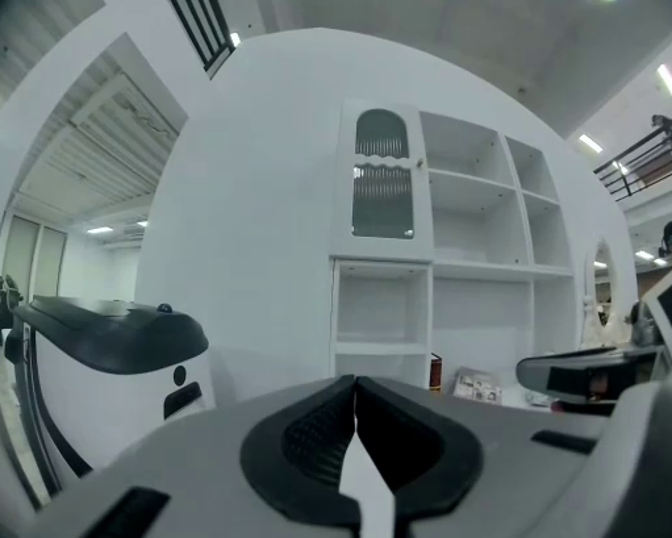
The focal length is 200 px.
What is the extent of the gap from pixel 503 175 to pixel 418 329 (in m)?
0.752

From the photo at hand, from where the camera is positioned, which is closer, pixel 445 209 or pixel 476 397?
pixel 476 397

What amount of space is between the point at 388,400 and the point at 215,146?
1470 millimetres

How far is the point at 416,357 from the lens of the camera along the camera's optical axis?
22.76 inches

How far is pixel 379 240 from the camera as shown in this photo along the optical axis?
21.81 inches

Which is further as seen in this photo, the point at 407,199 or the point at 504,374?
the point at 504,374

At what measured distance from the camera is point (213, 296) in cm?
86.0

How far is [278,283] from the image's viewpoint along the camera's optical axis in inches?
33.23

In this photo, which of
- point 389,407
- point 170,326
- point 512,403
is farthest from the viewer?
point 512,403

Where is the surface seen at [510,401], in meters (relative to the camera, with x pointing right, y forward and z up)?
(0.677, 0.513, -0.521)

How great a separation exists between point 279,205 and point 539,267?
44.03 inches

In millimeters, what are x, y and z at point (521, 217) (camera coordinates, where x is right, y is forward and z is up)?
(690, 559, 204)

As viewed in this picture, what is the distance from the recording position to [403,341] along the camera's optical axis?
0.735 metres

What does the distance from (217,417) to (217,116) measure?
171.2 cm

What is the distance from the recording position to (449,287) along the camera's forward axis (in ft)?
2.534

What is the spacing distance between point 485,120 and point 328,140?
1.062 metres

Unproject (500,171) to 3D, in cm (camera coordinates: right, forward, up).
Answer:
(70.6, 65.9, 44.0)

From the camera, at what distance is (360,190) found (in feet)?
1.930

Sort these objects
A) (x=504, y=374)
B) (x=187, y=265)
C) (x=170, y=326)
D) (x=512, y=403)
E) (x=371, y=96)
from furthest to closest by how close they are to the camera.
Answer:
(x=371, y=96)
(x=187, y=265)
(x=504, y=374)
(x=512, y=403)
(x=170, y=326)

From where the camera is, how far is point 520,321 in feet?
2.353

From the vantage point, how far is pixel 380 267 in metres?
0.573

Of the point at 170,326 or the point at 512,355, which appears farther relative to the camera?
the point at 512,355

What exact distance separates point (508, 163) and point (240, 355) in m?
1.423
